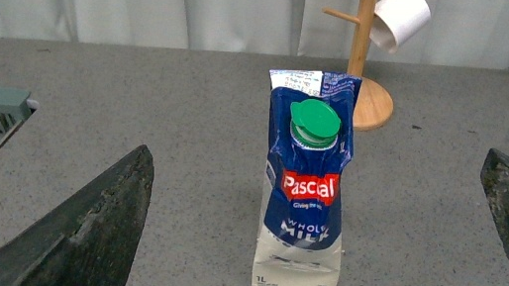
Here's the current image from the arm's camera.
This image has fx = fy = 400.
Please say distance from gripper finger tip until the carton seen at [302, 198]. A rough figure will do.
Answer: 16 centimetres
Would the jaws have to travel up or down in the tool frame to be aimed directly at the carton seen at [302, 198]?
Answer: down
